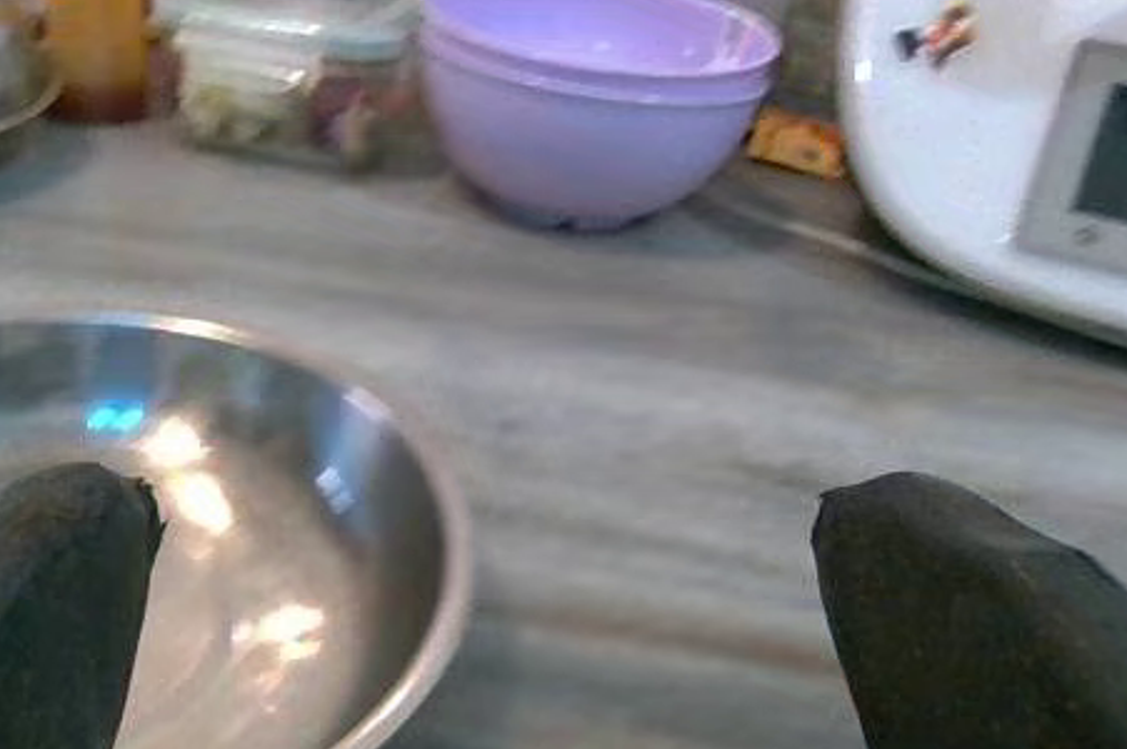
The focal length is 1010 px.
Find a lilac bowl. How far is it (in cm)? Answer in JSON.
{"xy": [595, 86], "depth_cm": 34.0}
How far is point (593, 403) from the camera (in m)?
0.287
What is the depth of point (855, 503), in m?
0.094
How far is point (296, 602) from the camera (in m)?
0.196
